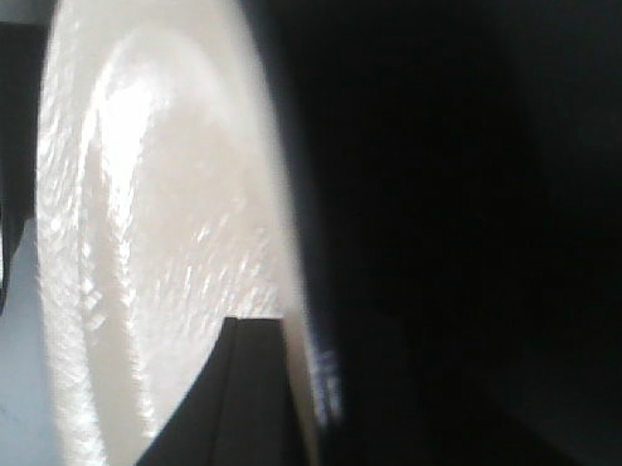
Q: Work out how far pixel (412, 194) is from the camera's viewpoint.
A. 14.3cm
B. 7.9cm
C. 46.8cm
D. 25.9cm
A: A
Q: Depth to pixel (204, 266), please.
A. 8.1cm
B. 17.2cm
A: B
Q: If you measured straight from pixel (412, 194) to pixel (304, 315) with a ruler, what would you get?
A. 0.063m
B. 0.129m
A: A
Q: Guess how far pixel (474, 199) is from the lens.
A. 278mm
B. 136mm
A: B
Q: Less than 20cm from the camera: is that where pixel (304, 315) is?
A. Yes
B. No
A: A
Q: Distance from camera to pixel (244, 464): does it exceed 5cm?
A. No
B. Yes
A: B
